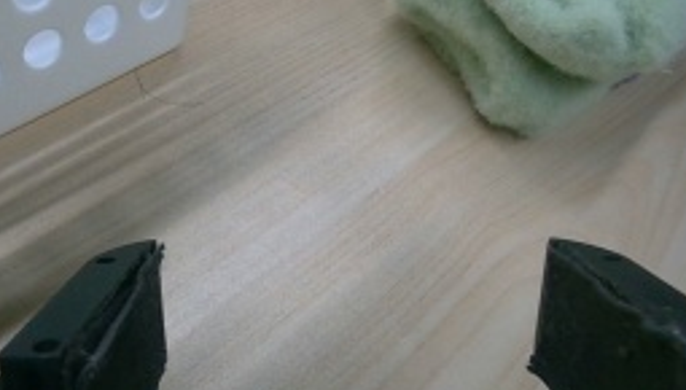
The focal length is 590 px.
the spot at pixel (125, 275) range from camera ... 3.1 inches.
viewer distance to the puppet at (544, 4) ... 6.0 inches.
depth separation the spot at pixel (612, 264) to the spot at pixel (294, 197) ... 2.3 inches.
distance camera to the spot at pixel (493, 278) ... 5.9 inches.
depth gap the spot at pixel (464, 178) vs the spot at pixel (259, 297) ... 1.5 inches.
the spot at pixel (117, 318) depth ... 2.8 inches.
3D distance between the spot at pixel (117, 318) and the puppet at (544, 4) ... 5.1 inches.
